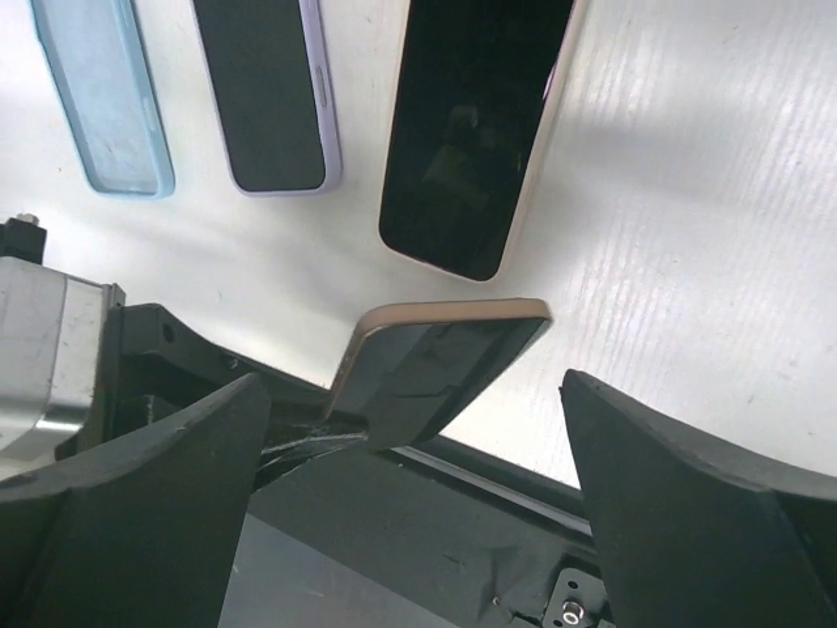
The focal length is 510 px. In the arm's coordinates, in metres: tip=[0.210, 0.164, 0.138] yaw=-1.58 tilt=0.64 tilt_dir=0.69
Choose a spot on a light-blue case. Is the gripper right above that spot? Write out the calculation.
Light-blue case: pixel (92, 39)
Where the gripper would land: (477, 312)
Offset right in the picture ≈ -0.292 m
Offset up in the picture ≈ 0.111 m
Picture right, in the arm's axes = (cos(yaw), sin(yaw)) = (cos(-1.58), sin(-1.58)) = (-0.009, -1.000)
Picture up, in the arm's axes = (-sin(yaw), cos(yaw)) = (1.000, -0.009)
Move = offset right × picture right + offset up × picture up = -0.292 × (-0.009, -1.000) + 0.111 × (1.000, -0.009) = (0.114, 0.291) m
Target = tip + move = (0.210, 0.164) + (0.114, 0.291) = (0.324, 0.455) m
Distance to move = √(0.114² + 0.291²) = 0.313 m
Lined up (within 0.02 m)? 0.313 ≥ 0.02, so no
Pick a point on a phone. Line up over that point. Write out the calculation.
Phone: pixel (263, 45)
Where the gripper would land: (477, 312)
Offset right in the picture ≈ -0.145 m
Offset up in the picture ≈ 0.102 m
Picture right, in the arm's axes = (cos(yaw), sin(yaw)) = (cos(-1.58), sin(-1.58)) = (-0.009, -1.000)
Picture up, in the arm's axes = (-sin(yaw), cos(yaw)) = (1.000, -0.009)
Move = offset right × picture right + offset up × picture up = -0.145 × (-0.009, -1.000) + 0.102 × (1.000, -0.009) = (0.103, 0.144) m
Target = tip + move = (0.210, 0.164) + (0.103, 0.144) = (0.313, 0.308) m
Distance to move = √(0.103² + 0.144²) = 0.177 m
Lined up before moving (within 0.02 m)? 0.177 ≥ 0.02, so no
